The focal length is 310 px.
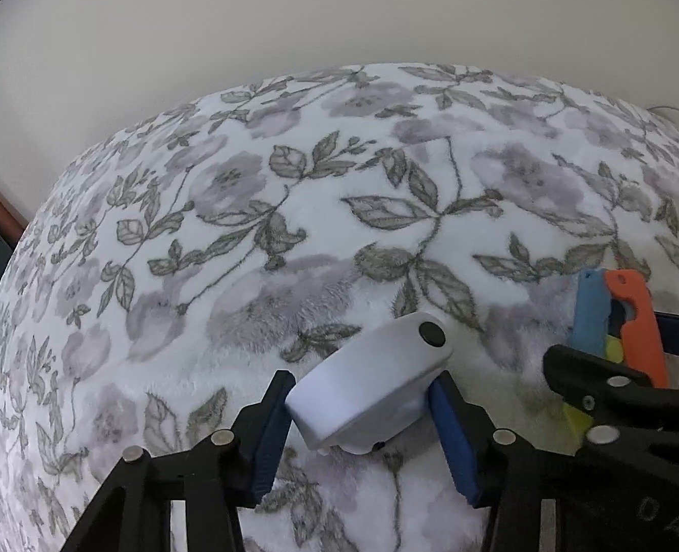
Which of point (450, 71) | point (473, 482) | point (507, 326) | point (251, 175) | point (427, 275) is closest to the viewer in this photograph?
point (473, 482)

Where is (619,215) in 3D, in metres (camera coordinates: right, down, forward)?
(0.179, -0.044, 0.139)

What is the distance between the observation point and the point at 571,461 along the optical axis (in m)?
0.05

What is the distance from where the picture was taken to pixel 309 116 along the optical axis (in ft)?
0.80

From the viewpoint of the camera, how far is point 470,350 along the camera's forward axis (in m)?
0.12

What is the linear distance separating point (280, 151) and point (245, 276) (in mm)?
110

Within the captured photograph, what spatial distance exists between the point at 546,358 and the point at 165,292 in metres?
0.21

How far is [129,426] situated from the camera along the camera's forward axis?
0.432 feet

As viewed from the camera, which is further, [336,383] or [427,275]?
[427,275]

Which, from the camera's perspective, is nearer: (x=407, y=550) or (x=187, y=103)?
(x=407, y=550)

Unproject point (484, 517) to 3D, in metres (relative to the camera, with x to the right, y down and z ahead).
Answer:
(0.056, 0.094, 0.085)

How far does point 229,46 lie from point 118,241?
0.925 ft

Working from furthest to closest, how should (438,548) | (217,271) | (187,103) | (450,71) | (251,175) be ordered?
(187,103) → (450,71) → (251,175) → (217,271) → (438,548)

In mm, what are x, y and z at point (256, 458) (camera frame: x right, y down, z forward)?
(-22, 47, 69)

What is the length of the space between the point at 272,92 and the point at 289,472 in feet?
1.11

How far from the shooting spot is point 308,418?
8.5cm

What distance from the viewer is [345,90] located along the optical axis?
0.26 metres

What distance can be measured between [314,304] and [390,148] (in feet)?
0.40

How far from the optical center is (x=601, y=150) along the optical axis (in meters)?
0.17

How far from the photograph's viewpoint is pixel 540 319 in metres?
0.12

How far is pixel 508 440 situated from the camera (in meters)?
0.07

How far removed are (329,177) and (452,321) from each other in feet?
0.39

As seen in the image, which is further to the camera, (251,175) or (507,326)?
(251,175)
